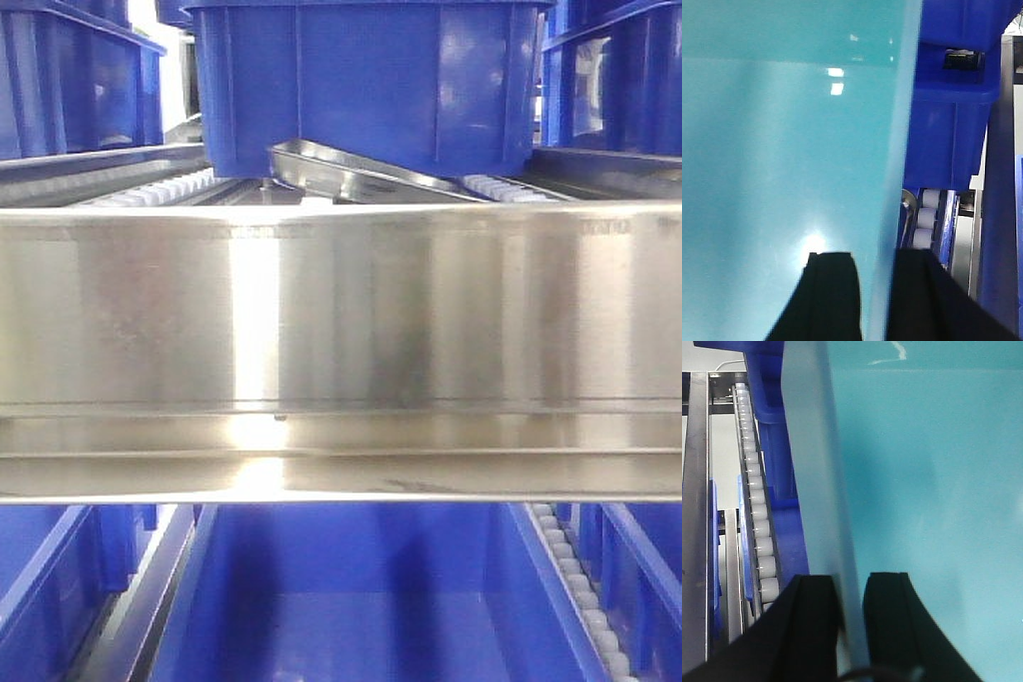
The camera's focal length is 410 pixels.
what is distance of the surface at (722, 189) to the camera
In millimetres, please. Reply in plain English. -> Looks like 218 mm.
Which one is farther, camera-wise: the surface at (888, 208) or the pale bin at (735, 148)? Reply in plain English. -> I think the pale bin at (735, 148).
Roughly how far is the surface at (888, 208) from the pale bin at (735, 148) in the actual scene? In millimetres, please. Reply in plain English. -> Just about 122 mm.
quick q: the surface at (871, 247) under 490 mm from the cam? Return a boolean. -> True
need distance the surface at (722, 189) to the surface at (713, 15)
In millimetres, please. Reply in plain English. -> Around 102 mm.
Compute the depth of the surface at (713, 15) in camera coordinates. In millimetres, please. Reply in plain English. -> The surface at (713, 15) sits about 238 mm away.
